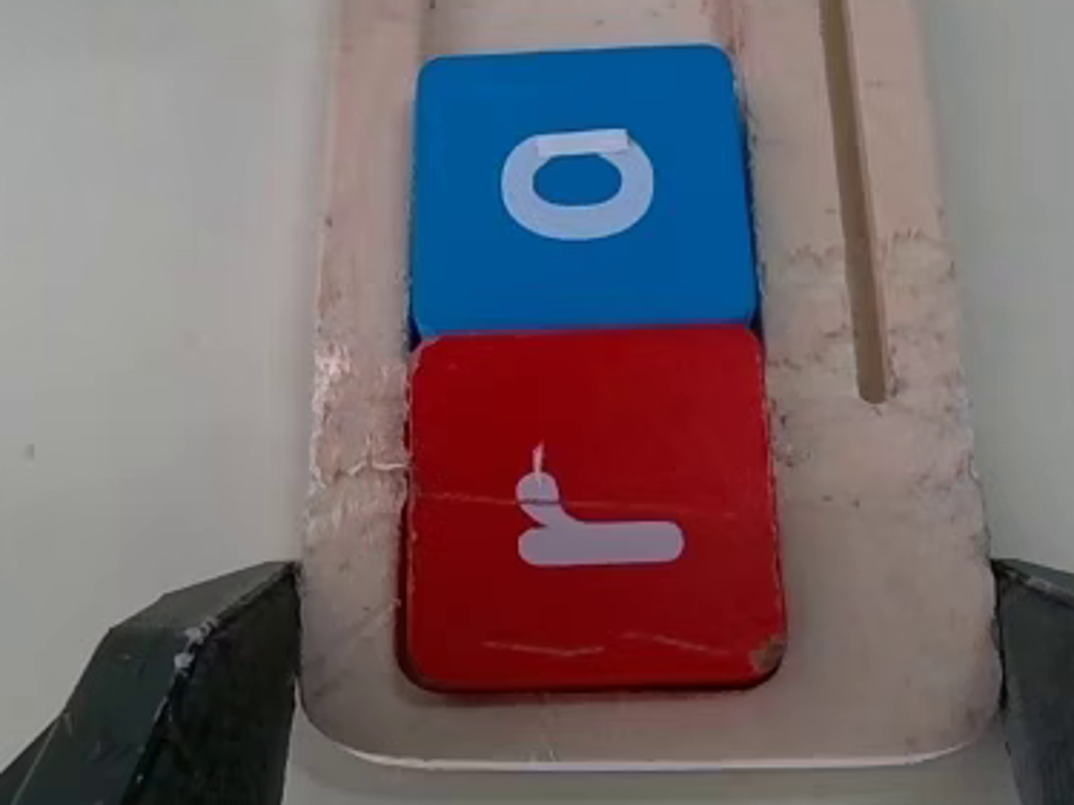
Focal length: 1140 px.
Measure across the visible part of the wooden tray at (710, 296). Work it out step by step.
True size ≈ 5.8 cm
Edges: (319, 296), (952, 296)
Apparent size = 952 - 319 = 633 px
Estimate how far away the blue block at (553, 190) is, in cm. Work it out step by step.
True size ≈ 3.0 cm
Edges: (413, 197), (745, 182)
Apparent size = sqrt((745 - 413)^2 + (197 - 182)^2) = 332 px
Depth = focal length * true size / apparent size = 1140 * 3.0 / 332 = 10.3 cm
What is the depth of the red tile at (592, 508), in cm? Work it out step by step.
True size ≈ 3.0 cm
Edges: (407, 514), (771, 504)
Apparent size = sqrt((771 - 407)^2 + (514 - 504)^2) = 364 px
Depth = focal length * true size / apparent size = 1140 * 3.0 / 364 = 9.4 cm
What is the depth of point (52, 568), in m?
0.10
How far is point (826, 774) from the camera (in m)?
0.09
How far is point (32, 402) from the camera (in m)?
0.11
